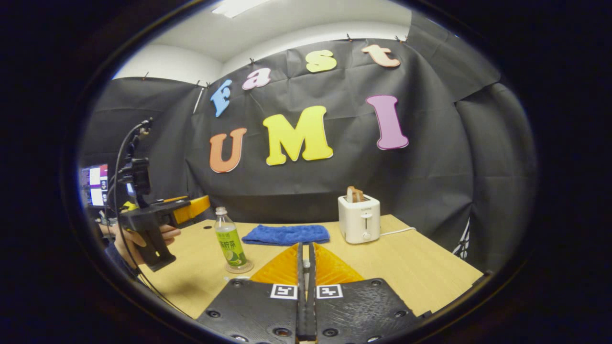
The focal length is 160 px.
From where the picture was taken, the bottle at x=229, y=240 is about 0.31 metres away.
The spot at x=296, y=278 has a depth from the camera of 0.08 metres.
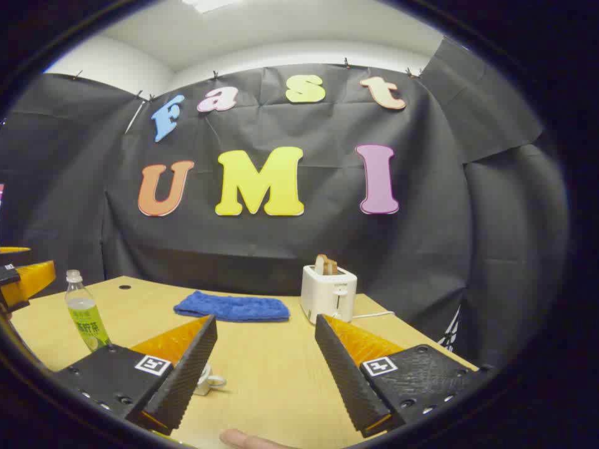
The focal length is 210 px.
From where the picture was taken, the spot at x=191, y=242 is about 0.69 metres away.
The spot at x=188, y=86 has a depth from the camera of 0.90 metres.
